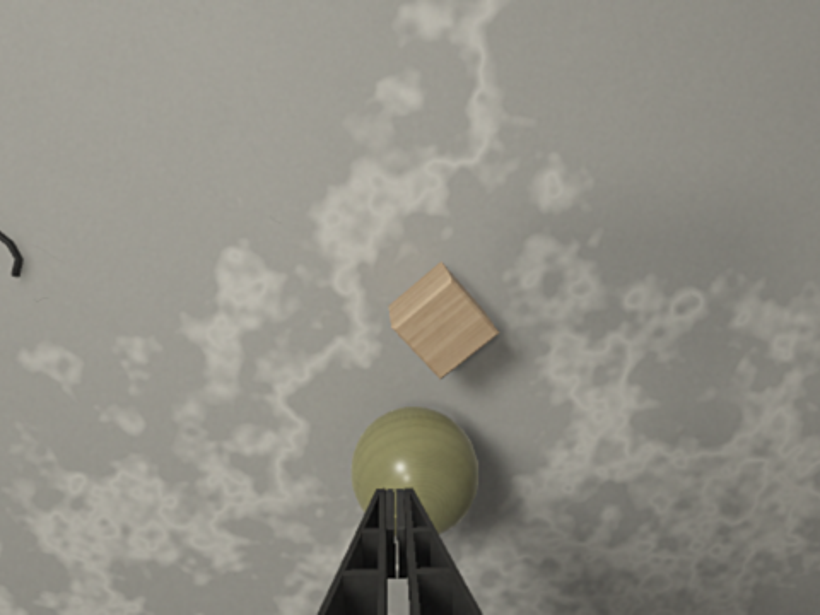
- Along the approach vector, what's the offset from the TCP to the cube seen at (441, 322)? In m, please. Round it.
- 0.06 m
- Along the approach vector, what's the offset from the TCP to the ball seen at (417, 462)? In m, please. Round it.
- 0.05 m
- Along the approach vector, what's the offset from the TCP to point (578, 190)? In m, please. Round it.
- 0.09 m
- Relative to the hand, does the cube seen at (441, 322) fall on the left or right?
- Right
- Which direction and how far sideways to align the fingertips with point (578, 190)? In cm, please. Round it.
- 7 cm to the right
